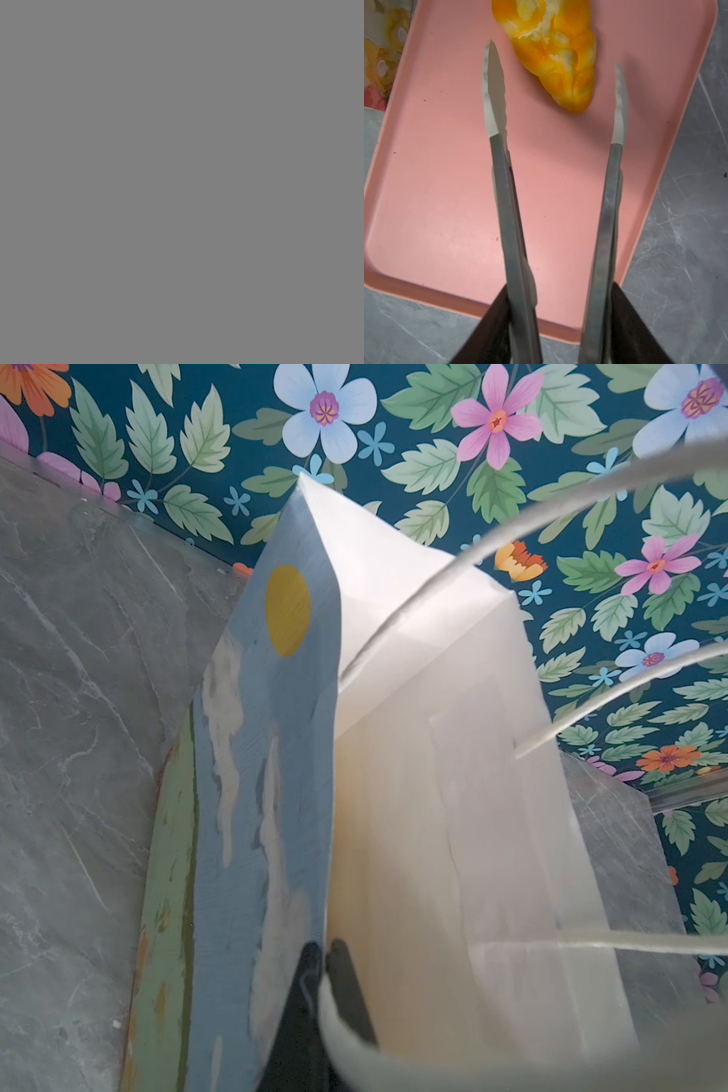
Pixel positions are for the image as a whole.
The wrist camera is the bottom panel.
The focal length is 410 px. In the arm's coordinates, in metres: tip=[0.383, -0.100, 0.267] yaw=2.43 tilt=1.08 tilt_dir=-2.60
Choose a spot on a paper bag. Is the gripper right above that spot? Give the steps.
Paper bag: at (268, 774)
Spot straight below the gripper: (276, 970)
Offset right in the image ≈ -0.008 m
Offset up in the image ≈ 0.054 m
Image right, in the arm's axes = (cos(yaw), sin(yaw)) = (cos(2.43), sin(2.43)) = (-0.757, 0.653)
Image up, in the arm's axes = (-sin(yaw), cos(yaw)) = (-0.653, -0.757)
Move = offset right × image right + offset up × image up = -0.008 × (-0.757, 0.653) + 0.054 × (-0.653, -0.757) = (-0.029, -0.046) m
Target = tip + move = (0.383, -0.100) + (-0.029, -0.046) = (0.354, -0.146) m
Distance to move = √((-0.029)² + (-0.046)²) = 0.054 m
Lined up (within 0.02 m)? 0.054 ≥ 0.02, so no
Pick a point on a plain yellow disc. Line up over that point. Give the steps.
Plain yellow disc: at (289, 611)
Spot straight below the gripper: (276, 970)
Offset right in the image ≈ -0.011 m (measured in the arm's xy plane; from this camera angle, the point appears right of the landing spot)
Offset up in the image ≈ 0.105 m
Image right, in the arm's axes = (cos(yaw), sin(yaw)) = (cos(2.43), sin(2.43)) = (-0.757, 0.653)
Image up, in the arm's axes = (-sin(yaw), cos(yaw)) = (-0.653, -0.757)
Move = offset right × image right + offset up × image up = -0.011 × (-0.757, 0.653) + 0.105 × (-0.653, -0.757) = (-0.060, -0.087) m
Target = tip + move = (0.383, -0.100) + (-0.060, -0.087) = (0.323, -0.187) m
Distance to move = √((-0.060)² + (-0.087)²) = 0.106 m
Lined up to begin with (within 0.02 m)? 0.106 ≥ 0.02, so no
